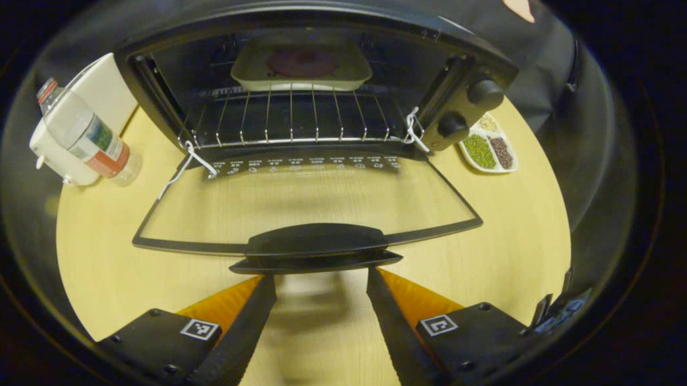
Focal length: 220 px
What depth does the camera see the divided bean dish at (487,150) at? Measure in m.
The divided bean dish at (487,150) sits about 0.282 m away.
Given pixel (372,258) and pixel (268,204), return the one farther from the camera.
I think pixel (268,204).
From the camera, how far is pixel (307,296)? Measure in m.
It's 0.169 m away.
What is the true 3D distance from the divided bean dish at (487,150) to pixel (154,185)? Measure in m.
approx 0.481 m
